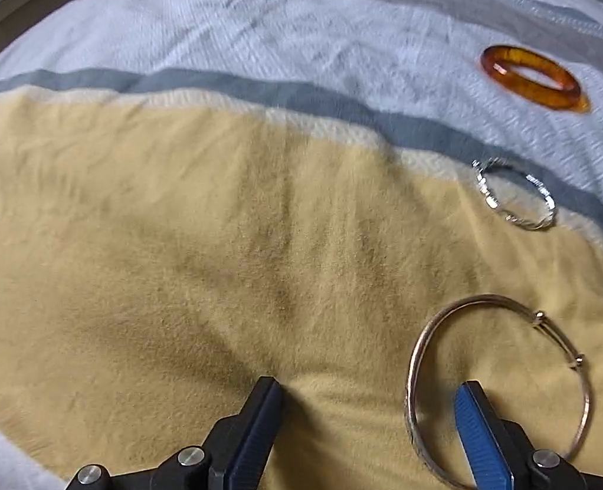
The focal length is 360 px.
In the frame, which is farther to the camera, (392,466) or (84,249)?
(84,249)

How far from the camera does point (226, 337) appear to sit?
107 mm

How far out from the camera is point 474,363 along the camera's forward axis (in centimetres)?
9.9

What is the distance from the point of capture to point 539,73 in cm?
20.4

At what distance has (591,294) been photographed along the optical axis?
4.21 inches

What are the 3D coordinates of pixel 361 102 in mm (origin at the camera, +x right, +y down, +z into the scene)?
(27, -70, 167)

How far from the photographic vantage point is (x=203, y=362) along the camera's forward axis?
0.103 metres

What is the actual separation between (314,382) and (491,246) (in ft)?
0.263

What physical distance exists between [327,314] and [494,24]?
0.321m

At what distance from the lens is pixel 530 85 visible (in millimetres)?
181

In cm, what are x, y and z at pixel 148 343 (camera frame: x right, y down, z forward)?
(-5.0, 2.9, 10.6)

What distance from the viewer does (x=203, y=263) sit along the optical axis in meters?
0.119

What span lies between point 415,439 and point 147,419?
0.263 feet

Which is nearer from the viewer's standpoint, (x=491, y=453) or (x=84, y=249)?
(x=491, y=453)

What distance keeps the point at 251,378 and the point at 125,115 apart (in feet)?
0.483

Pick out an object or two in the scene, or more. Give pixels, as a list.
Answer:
- large gold bangle (484,298)

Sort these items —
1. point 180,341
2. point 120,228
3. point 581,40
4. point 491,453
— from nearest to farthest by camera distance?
point 491,453, point 180,341, point 120,228, point 581,40

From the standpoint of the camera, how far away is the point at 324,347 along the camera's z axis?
0.342 feet
